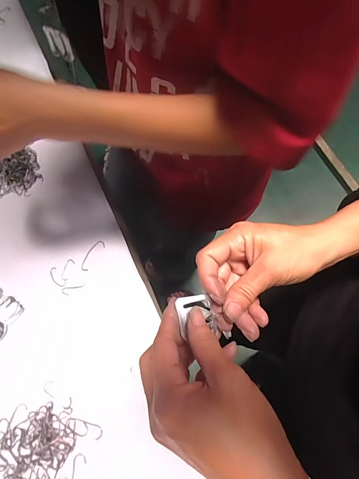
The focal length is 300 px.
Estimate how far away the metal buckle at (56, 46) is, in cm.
32.3
